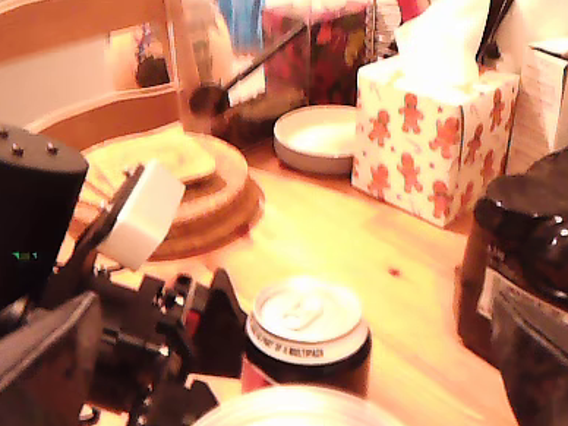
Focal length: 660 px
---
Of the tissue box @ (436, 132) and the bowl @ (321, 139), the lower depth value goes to the tissue box.
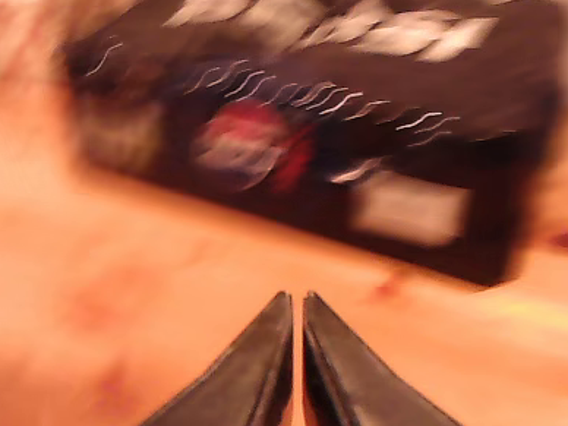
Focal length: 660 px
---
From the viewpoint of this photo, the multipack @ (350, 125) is 42.7cm away.
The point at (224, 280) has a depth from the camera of 47.2cm.
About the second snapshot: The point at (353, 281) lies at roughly 46.5cm from the camera.
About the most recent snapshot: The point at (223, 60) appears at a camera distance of 47.8cm.
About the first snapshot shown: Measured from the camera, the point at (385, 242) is 57.9cm away.
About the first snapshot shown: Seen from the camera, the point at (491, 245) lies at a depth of 42.0cm.
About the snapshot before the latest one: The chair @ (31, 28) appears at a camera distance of 68.0cm.
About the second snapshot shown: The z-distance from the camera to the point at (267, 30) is 52.1cm.
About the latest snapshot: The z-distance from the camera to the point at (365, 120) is 42.1cm.
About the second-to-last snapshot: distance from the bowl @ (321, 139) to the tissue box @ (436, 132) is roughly 16.5cm
